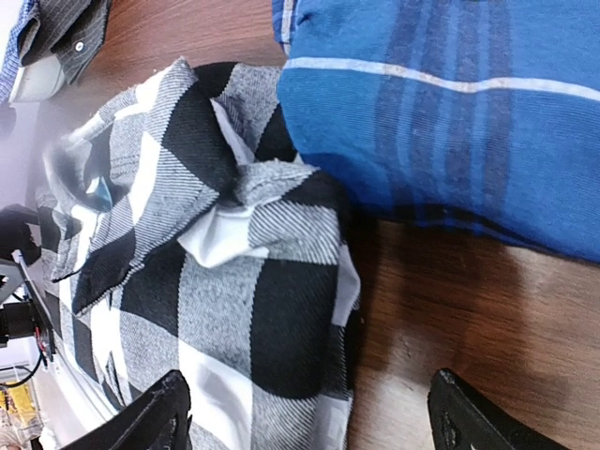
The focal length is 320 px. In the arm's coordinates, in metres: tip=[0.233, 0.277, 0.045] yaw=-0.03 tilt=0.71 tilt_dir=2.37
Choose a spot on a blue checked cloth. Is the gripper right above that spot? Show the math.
Blue checked cloth: pixel (451, 112)
Spot straight below the gripper: (309, 393)
Gap right in the image ≈ 0.044 m
Gap up in the image ≈ 0.079 m
Image right, in the arm's axes = (cos(yaw), sin(yaw)) = (cos(-0.03), sin(-0.03)) = (1.000, -0.030)
Image up, in the arm's axes = (-sin(yaw), cos(yaw)) = (0.030, 1.000)
Move = gap right × image right + gap up × image up = 0.044 × (1.000, -0.030) + 0.079 × (0.030, 1.000) = (0.046, 0.078) m
New position = tip + move = (0.233, 0.277) + (0.046, 0.078) = (0.279, 0.355) m
Distance to move = √(0.046² + 0.078²) = 0.091 m
Lined up (within 0.02 m)? 0.091 ≥ 0.02, so no
